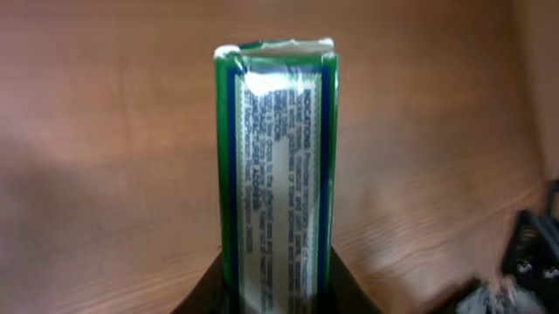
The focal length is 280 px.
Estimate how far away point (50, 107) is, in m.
0.263
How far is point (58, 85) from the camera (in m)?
0.267
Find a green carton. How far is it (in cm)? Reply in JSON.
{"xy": [275, 166], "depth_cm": 6.4}
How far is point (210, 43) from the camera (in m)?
0.339
